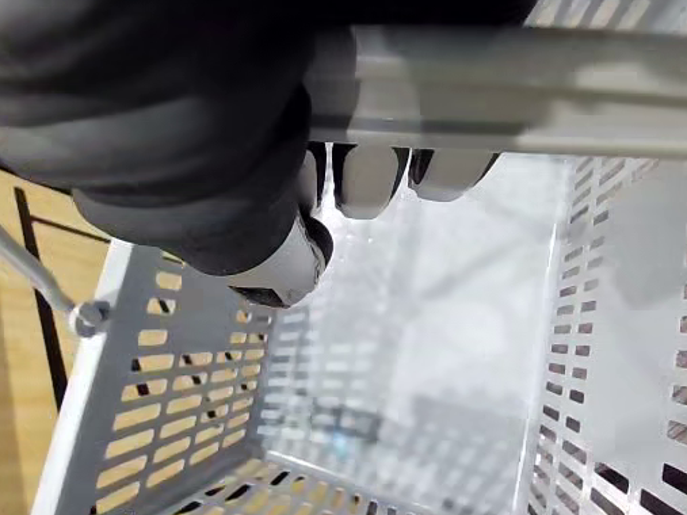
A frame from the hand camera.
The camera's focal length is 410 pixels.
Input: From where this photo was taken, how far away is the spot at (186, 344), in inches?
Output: 9.1 inches.
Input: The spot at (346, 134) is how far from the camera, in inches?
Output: 2.8 inches.
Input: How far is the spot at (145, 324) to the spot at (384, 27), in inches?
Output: 7.2 inches.
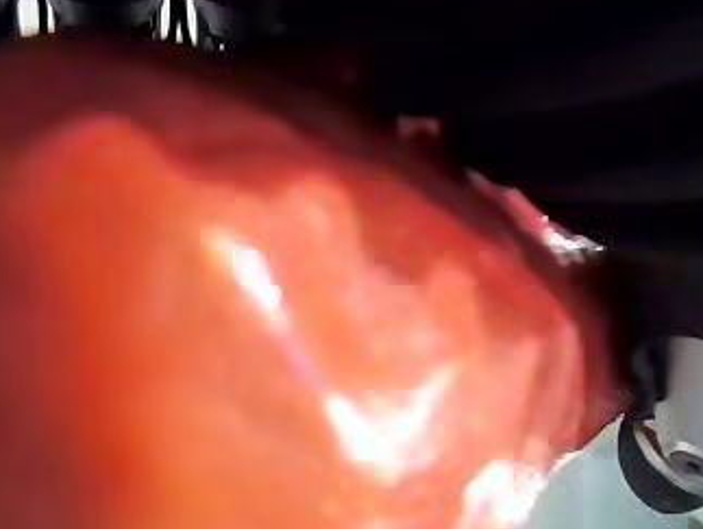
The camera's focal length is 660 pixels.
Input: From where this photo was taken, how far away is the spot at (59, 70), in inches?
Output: 2.4 inches.
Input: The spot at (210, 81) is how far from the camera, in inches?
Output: 2.6 inches.
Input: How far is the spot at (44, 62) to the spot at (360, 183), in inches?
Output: 1.3 inches.
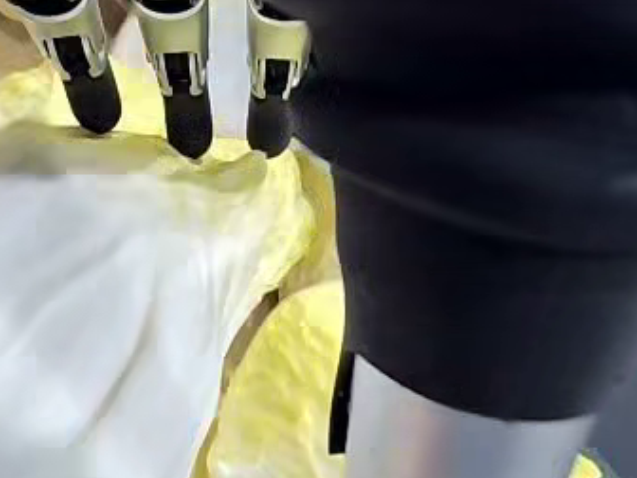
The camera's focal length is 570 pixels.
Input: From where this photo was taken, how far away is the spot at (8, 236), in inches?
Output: 5.6 inches.
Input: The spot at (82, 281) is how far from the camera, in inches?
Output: 5.7 inches.
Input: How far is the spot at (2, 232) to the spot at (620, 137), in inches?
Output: 5.5 inches.
